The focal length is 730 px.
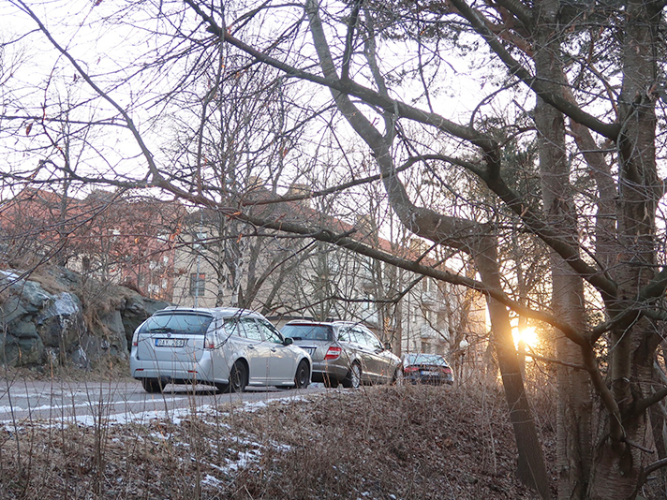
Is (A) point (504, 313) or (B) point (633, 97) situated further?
(A) point (504, 313)

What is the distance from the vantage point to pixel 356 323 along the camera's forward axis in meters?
5.99

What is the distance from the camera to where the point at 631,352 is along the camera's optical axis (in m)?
6.72

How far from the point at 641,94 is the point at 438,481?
5925 millimetres

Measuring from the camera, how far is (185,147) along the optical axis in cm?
484

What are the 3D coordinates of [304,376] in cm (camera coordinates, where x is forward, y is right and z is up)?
(1474, -58, -257)

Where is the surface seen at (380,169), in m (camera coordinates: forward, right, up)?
(5.77, 0.38, 0.64)

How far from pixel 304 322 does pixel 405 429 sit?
19.8 feet

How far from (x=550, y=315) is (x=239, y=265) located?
477 inches

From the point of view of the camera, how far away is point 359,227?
5939 millimetres

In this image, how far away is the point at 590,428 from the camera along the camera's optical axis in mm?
7533

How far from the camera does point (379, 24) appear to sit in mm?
5363

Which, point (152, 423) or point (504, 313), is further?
point (504, 313)

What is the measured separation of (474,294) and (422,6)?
11.8 ft

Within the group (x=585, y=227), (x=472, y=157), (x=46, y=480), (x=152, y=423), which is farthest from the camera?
(x=472, y=157)

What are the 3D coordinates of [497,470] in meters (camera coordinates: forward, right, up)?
(11.39, 2.55, -3.43)

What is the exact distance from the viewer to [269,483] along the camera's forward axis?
651 centimetres

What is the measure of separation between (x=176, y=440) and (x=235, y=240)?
2.29 metres

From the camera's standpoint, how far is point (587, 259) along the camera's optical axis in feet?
24.0

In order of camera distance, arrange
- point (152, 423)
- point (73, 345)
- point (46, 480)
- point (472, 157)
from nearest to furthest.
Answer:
1. point (46, 480)
2. point (152, 423)
3. point (472, 157)
4. point (73, 345)

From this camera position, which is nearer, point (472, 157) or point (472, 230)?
point (472, 230)

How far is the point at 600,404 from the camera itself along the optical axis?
7369 millimetres

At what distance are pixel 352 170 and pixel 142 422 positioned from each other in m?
3.17
